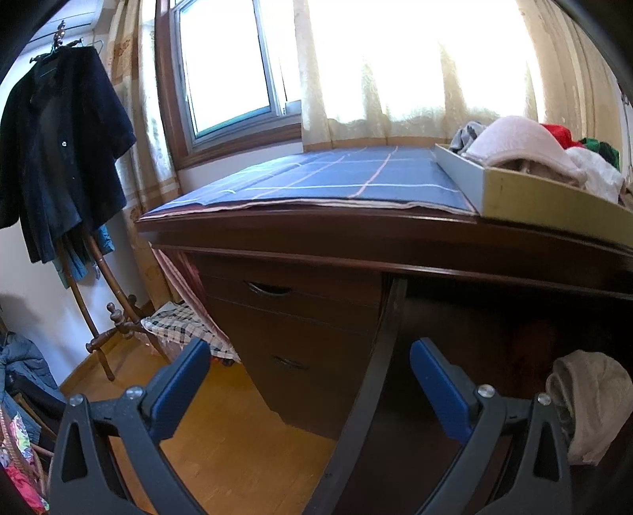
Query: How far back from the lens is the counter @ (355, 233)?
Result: approx. 6.8 in
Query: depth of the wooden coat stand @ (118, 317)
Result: approx. 34.6 in
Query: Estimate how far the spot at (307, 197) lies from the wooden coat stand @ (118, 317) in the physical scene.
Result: approx. 46.6 in
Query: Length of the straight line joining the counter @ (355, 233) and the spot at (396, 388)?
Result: approx. 5.5 in
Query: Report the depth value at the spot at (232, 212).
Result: approx. 8.5 in
